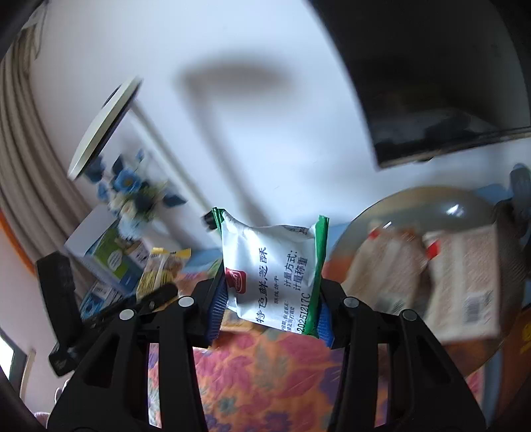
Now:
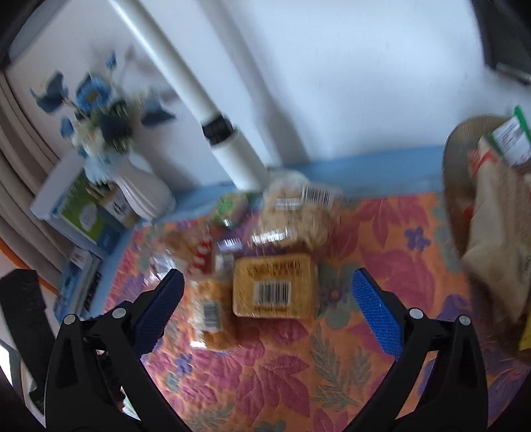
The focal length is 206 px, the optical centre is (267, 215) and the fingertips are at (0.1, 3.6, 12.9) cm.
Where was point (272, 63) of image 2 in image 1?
[244, 174]
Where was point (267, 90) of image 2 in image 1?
[243, 191]
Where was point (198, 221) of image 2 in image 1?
[200, 274]
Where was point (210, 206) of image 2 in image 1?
[209, 265]
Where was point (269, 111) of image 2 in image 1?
[245, 203]
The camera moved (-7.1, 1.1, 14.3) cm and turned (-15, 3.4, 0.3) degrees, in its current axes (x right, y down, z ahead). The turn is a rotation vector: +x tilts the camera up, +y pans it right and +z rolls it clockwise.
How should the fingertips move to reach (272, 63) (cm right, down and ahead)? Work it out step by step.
Same point in image 1: (244, 174)
Lens distortion: too large to triangulate
Estimated depth ≈ 19.9 cm
Right of the camera ≈ 0.7 cm
Down from the camera ≈ -18.3 cm
From the fingertips = (right, down, depth) − fingertips = (0.7, -18.3, 19.9) − (0.1, 3.6, 12.9) = (0.6, -21.9, 7.0) cm
Between the fingers? no
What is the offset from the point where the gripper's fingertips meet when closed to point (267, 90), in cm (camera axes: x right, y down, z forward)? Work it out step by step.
Same point in image 1: (243, 191)
Lens distortion: too large to triangulate
Estimated depth ≈ 23.1 cm
Right of the camera ≈ 0.1 cm
Down from the camera ≈ -16.1 cm
From the fingertips = (right, down, depth) − fingertips = (0.1, -16.1, 23.1) − (0.1, 3.6, 12.9) = (0.0, -19.7, 10.2) cm
Between the fingers? no
